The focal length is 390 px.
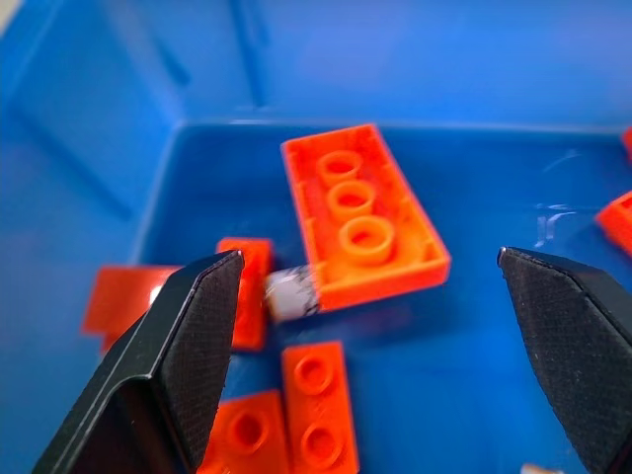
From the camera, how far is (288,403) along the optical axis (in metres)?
0.105

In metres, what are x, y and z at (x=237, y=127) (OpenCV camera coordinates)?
(-0.032, -0.047, 0.166)

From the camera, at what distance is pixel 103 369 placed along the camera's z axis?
59 millimetres

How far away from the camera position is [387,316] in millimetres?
125

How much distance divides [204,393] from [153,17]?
12.2cm

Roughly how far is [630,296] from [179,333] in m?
0.079

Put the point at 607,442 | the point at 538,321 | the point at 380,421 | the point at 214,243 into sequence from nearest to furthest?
the point at 607,442, the point at 538,321, the point at 380,421, the point at 214,243

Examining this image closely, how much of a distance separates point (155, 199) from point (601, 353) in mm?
144

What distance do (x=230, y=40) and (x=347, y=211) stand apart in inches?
2.90

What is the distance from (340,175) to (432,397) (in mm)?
74

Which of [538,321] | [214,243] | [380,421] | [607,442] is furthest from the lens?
[214,243]

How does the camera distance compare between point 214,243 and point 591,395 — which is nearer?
point 591,395

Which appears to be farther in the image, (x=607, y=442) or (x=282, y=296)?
(x=282, y=296)

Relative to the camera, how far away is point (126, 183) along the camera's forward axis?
0.137m

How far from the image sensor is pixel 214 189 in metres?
0.153

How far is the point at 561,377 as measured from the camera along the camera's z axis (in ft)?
0.254

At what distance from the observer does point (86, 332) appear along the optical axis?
4.35 inches

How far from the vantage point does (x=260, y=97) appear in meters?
0.154

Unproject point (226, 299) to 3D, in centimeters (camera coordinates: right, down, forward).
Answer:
(-2.0, 1.5, 9.2)

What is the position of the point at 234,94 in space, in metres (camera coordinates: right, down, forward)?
(-0.030, -0.056, 0.154)

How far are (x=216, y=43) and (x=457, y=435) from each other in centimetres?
14.7

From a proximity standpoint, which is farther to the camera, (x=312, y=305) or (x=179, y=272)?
(x=312, y=305)

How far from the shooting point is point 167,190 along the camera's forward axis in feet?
0.507
